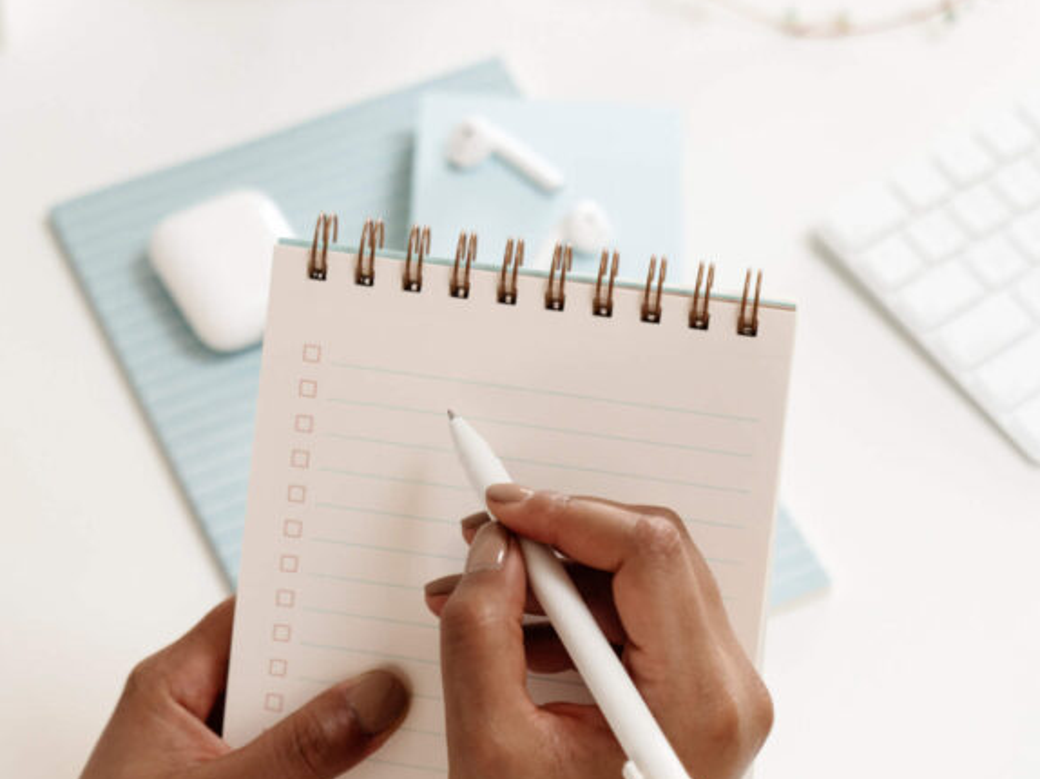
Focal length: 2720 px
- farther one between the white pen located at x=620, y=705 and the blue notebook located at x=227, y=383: the blue notebook
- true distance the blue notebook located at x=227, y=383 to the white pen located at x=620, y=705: 0.26 m
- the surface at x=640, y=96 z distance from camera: 0.98 m
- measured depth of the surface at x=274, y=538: 0.73 m
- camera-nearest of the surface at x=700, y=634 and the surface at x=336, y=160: the surface at x=700, y=634
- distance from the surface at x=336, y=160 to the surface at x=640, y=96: 0.12 m
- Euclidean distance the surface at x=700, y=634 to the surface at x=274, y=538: 0.12 m
